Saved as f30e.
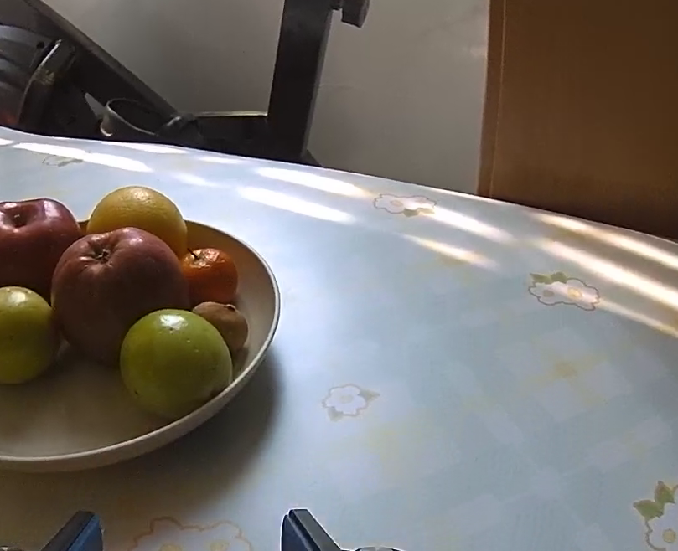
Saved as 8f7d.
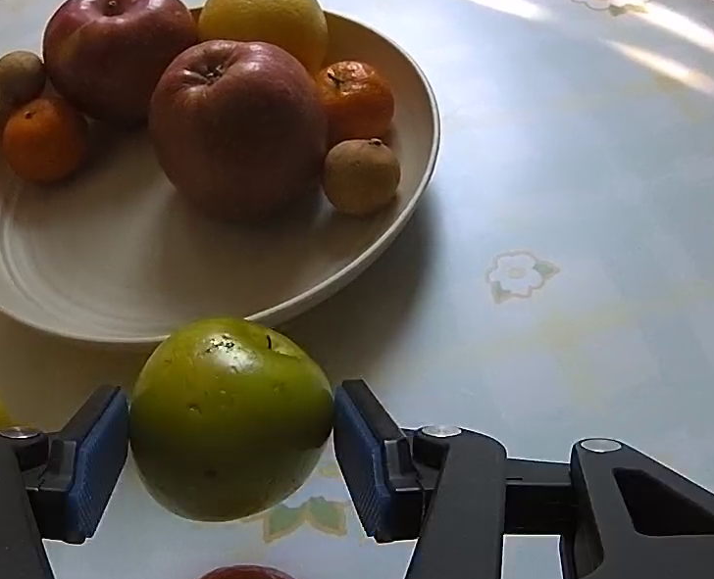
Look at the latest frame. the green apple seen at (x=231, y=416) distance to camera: 14 centimeters
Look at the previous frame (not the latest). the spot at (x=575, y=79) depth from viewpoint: 44 centimeters
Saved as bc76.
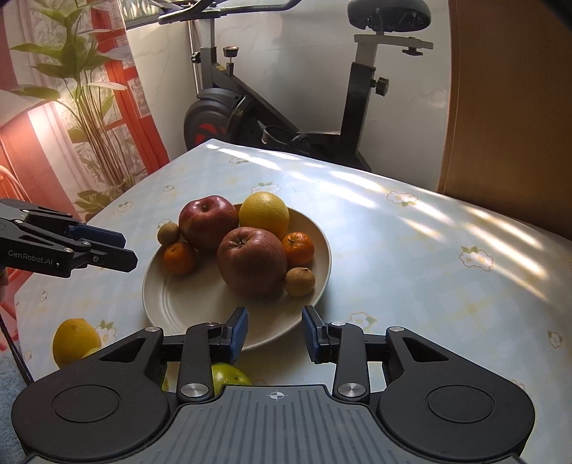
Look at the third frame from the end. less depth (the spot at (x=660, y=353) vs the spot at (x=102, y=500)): the spot at (x=102, y=500)
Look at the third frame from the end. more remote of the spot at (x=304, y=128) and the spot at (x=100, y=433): the spot at (x=304, y=128)
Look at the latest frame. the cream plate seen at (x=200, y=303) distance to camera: 26 centimeters
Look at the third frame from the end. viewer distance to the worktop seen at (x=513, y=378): 30 centimeters
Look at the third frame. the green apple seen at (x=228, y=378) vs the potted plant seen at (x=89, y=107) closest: the green apple
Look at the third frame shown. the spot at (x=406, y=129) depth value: 85 centimeters
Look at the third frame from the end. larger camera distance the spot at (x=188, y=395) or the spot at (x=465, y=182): the spot at (x=465, y=182)
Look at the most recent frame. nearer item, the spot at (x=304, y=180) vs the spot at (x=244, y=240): the spot at (x=244, y=240)
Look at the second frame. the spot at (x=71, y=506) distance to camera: 9 centimeters
